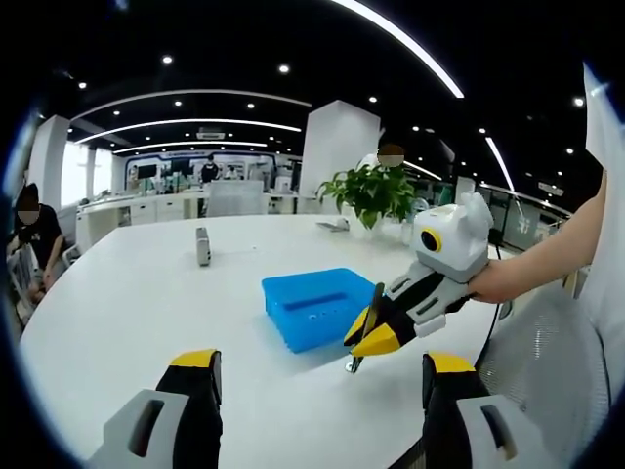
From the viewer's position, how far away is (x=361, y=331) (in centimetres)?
20.1

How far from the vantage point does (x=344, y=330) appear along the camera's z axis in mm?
272

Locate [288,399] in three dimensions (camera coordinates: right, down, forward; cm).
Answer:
(-3.8, 15.3, 17.5)

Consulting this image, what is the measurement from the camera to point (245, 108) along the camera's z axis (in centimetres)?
321.0

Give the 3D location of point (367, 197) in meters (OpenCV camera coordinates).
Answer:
(0.158, -0.203, 0.729)

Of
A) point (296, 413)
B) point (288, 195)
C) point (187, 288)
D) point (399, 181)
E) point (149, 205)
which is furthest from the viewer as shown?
point (288, 195)

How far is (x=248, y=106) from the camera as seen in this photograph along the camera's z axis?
123.36 inches

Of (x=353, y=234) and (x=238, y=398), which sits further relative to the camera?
(x=353, y=234)

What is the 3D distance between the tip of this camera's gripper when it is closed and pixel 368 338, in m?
0.085

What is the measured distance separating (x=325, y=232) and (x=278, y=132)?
4551mm

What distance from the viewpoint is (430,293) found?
205mm

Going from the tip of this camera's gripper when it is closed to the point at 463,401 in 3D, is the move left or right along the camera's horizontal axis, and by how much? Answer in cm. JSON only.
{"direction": "right", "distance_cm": 4.9}

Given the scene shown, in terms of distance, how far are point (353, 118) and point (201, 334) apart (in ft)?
10.857

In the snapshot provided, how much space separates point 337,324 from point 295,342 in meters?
0.060

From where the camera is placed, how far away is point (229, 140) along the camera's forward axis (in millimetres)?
4021

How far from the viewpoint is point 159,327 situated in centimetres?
22.1

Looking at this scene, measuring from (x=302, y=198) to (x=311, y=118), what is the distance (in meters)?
1.546

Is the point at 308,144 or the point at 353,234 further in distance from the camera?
the point at 308,144

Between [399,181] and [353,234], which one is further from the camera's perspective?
[353,234]

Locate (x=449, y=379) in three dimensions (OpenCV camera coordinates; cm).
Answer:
(5.5, 5.5, 6.6)

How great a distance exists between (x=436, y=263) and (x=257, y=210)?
1649mm

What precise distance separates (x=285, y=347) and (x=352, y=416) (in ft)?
0.419

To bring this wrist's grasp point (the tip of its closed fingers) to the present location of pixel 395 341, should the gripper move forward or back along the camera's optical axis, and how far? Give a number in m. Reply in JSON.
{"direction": "forward", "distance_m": 0.060}

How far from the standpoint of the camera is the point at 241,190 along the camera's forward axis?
155.1cm

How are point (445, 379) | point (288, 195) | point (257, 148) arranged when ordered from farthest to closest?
point (257, 148) > point (288, 195) > point (445, 379)

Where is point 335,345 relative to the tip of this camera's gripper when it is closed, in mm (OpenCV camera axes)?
(12, 69, 150)

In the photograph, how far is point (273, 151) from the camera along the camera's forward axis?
14.807 ft
